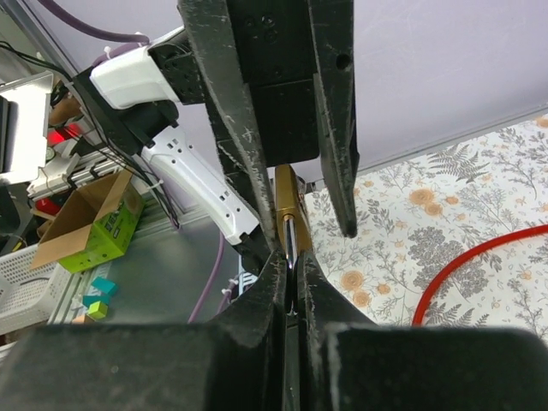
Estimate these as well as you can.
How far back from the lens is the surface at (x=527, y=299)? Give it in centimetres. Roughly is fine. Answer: I'd say 49cm.
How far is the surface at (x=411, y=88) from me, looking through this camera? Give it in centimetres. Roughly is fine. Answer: 77cm.
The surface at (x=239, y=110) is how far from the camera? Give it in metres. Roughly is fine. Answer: The depth is 0.17m.
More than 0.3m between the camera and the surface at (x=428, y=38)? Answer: yep
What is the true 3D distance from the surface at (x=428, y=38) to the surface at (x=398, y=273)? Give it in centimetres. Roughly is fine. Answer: About 46cm.
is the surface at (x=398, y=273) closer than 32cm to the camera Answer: nope
